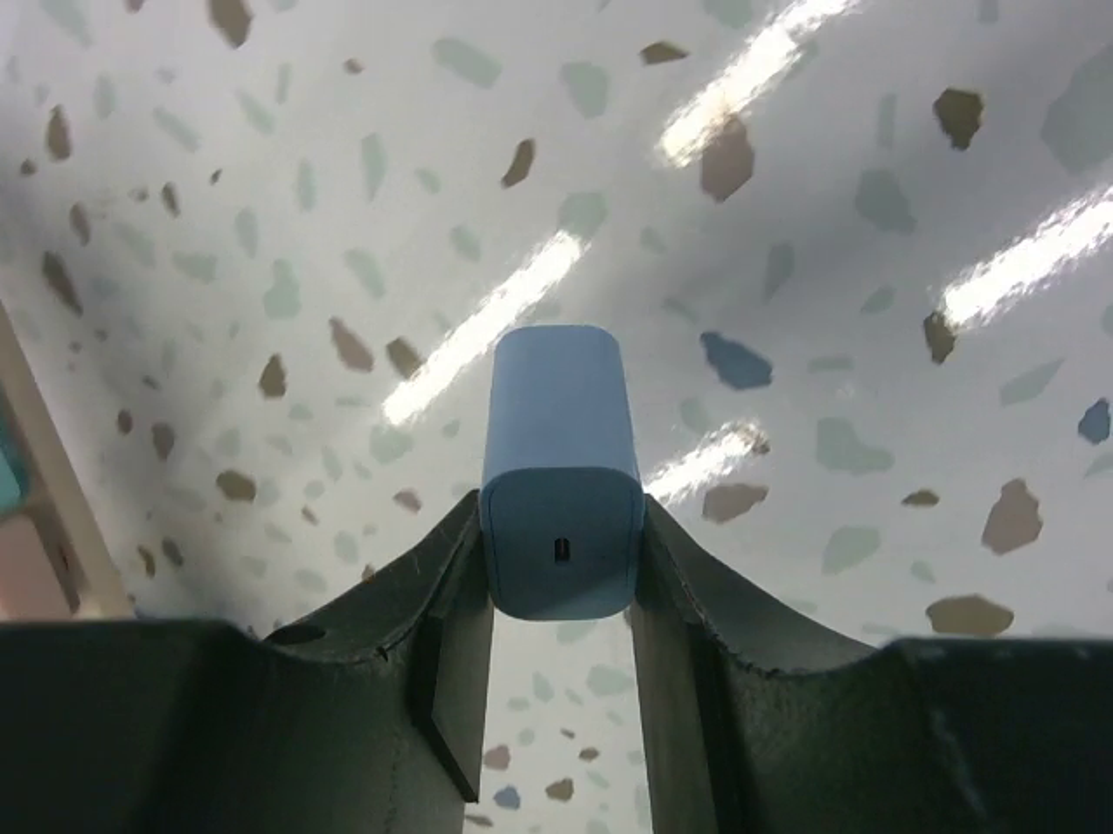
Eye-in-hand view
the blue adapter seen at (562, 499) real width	1.0 in
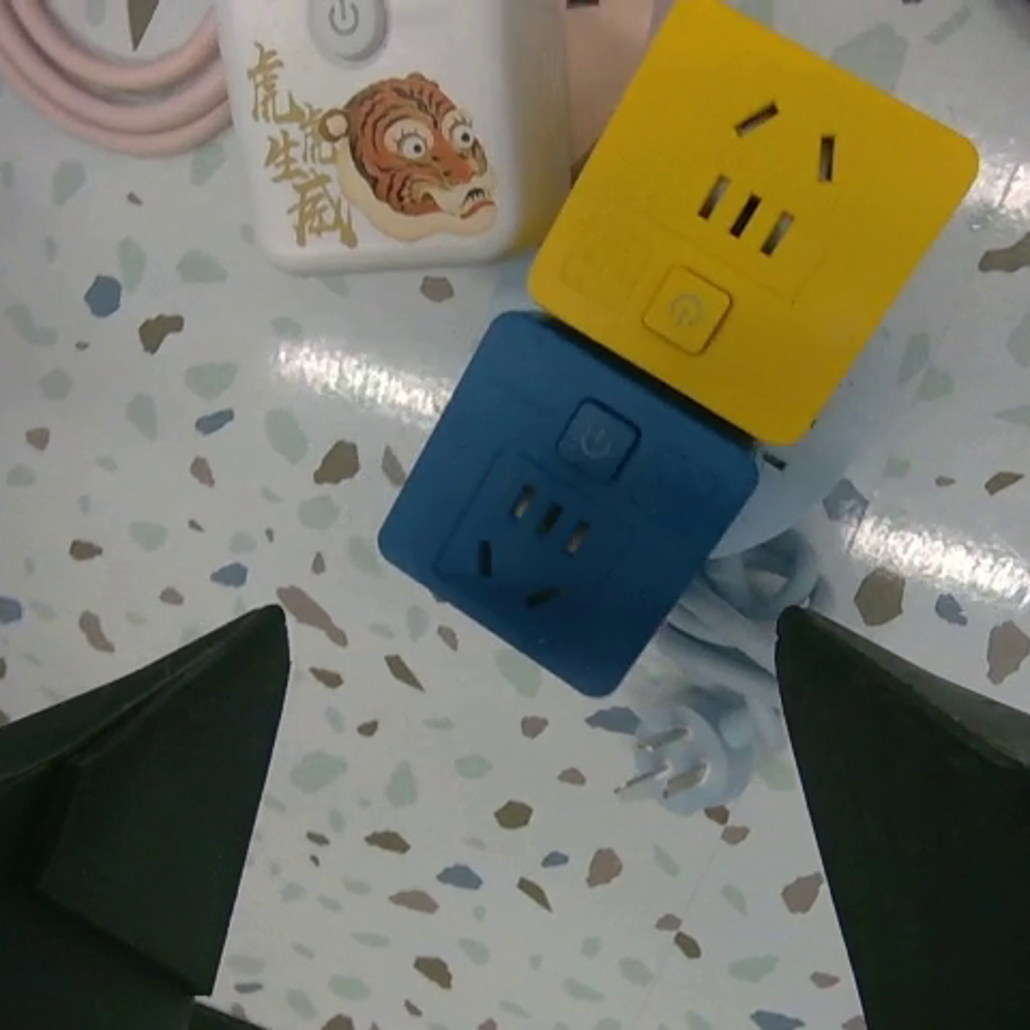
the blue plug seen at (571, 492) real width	2.2 in
